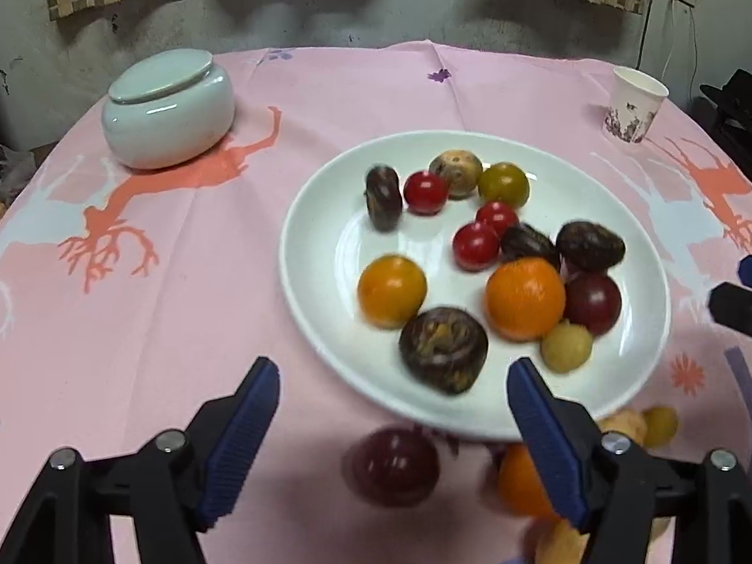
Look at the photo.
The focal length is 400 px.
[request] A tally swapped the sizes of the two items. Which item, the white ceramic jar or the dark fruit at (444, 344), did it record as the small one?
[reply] the white ceramic jar
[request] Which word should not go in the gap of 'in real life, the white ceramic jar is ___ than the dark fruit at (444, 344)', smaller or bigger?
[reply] smaller
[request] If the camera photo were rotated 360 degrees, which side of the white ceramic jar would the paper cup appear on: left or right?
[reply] right
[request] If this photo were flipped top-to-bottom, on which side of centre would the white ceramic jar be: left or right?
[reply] left
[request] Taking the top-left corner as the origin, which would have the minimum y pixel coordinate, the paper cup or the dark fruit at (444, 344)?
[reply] the paper cup
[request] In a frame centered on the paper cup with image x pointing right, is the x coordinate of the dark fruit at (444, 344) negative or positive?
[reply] negative
